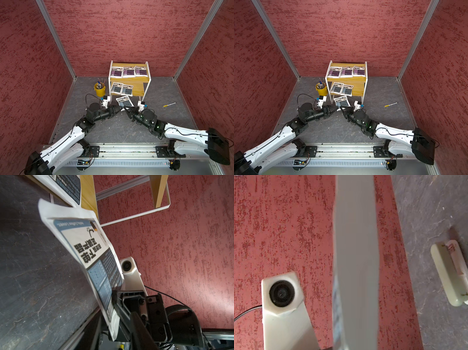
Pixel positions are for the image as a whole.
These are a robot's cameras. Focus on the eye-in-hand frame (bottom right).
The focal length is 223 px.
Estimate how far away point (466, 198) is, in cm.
36.3
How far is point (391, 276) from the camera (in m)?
0.702
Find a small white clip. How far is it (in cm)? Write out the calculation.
Position in the image: (454, 272)
Endpoints: (440, 278), (467, 268)
Span in the image = sqrt((467 - 440)^2 + (278 - 268)^2) = 29 px
Actual span ≈ 4.7 cm
Distance = focal length * actual span / span in the image = 223 * 4.7 / 29 = 36.1 cm
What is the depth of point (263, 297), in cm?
19.5
